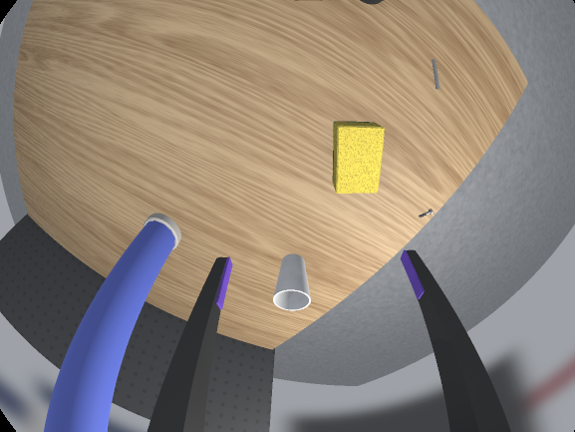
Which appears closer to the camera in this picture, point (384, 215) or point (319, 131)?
point (319, 131)

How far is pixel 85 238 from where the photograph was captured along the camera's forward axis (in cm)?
47.7

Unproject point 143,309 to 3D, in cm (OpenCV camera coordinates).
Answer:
(-49.7, 32.1, 59.6)

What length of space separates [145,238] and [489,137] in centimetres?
68.1

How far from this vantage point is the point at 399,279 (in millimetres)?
1827

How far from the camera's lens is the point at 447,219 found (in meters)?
1.432

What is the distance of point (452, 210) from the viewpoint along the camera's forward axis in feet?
4.522

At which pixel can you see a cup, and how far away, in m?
(292, 281), 0.373 m

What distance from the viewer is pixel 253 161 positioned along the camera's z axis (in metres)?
0.340

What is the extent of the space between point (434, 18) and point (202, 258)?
0.647 meters

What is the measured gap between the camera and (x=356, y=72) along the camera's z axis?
0.832ft

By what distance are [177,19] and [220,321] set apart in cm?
77.1

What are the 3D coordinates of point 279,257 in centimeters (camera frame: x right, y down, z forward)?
(-1.7, 8.8, 45.4)

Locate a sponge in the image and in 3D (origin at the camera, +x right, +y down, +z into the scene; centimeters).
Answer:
[357, 157], at (9.7, -8.2, 28.6)

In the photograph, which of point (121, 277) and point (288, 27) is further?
point (121, 277)

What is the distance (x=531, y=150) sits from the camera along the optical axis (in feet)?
3.203

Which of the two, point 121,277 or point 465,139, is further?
point 465,139

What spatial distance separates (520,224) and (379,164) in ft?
8.718

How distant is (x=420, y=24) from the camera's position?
0.633 ft
